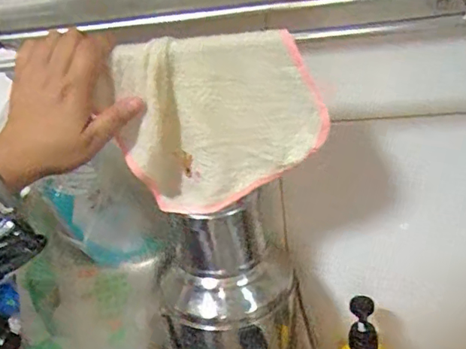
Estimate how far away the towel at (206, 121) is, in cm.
45.4
